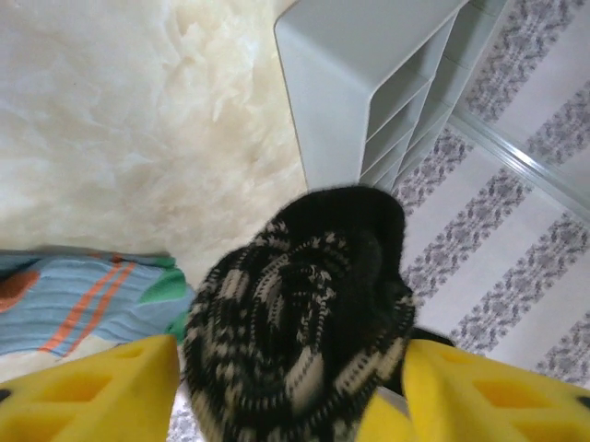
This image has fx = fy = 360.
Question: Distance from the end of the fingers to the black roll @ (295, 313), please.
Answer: Approximately 1.4 cm

